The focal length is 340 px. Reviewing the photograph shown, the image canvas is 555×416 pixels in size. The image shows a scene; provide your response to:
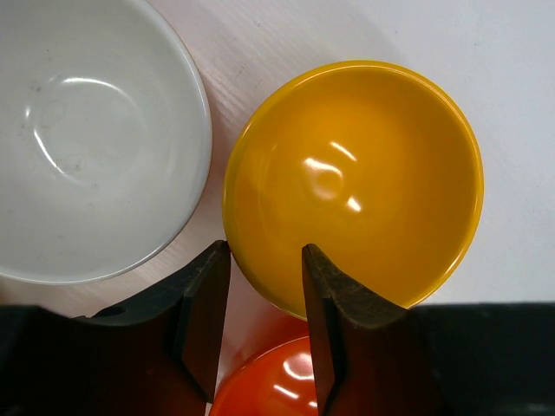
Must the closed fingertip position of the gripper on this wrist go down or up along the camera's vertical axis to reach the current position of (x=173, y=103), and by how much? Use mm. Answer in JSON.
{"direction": "up", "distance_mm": 64}

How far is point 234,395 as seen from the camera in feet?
0.556

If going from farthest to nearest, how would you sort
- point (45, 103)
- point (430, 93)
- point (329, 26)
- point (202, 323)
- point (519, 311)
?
point (329, 26), point (45, 103), point (430, 93), point (202, 323), point (519, 311)

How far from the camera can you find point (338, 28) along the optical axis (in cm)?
17.4

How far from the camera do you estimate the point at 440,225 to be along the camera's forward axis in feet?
0.493

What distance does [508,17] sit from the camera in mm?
183

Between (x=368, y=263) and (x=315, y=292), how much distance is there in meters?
0.071

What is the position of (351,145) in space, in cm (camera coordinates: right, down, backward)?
(3.5, -3.3, -16.4)

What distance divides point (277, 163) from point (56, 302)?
0.473 ft

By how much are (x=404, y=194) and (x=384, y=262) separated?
3.4cm

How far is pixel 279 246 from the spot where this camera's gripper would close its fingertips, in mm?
15

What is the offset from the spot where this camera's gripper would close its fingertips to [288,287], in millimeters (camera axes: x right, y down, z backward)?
(10, 17, -3)

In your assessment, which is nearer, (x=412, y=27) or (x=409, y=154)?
(x=409, y=154)

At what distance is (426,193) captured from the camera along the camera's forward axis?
6.13 inches

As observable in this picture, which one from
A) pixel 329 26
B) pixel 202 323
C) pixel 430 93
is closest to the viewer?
pixel 202 323

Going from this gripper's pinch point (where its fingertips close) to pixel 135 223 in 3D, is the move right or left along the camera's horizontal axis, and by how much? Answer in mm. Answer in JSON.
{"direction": "left", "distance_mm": 59}

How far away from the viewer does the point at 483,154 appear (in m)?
0.197

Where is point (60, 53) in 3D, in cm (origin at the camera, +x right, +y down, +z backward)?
(-9.3, -6.8, -14.3)

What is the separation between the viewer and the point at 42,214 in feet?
0.511

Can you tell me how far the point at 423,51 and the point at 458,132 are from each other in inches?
2.83

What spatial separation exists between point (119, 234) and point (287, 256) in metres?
0.077

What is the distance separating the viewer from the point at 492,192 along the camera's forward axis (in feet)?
0.665

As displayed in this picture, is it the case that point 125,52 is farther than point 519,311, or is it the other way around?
point 125,52

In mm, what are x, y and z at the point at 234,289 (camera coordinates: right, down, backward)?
(-26, 45, -196)

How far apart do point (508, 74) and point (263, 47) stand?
0.456 ft

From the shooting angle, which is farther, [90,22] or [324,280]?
[90,22]

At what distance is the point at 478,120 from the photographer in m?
0.193
